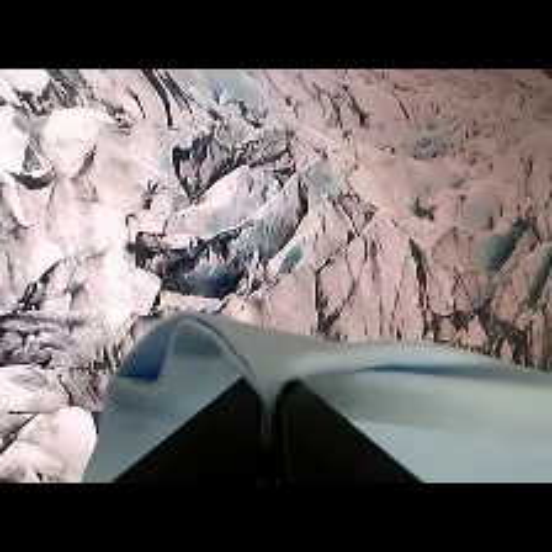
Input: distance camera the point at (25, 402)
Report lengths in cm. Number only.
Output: 24.8
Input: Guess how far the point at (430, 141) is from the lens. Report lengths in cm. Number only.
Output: 36.9
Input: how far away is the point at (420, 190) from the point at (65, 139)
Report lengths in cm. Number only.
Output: 21.4
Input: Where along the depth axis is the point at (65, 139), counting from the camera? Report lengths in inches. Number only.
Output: 10.1
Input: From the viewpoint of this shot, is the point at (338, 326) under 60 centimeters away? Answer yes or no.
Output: Yes.
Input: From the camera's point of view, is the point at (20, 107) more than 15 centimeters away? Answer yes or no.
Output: Yes.
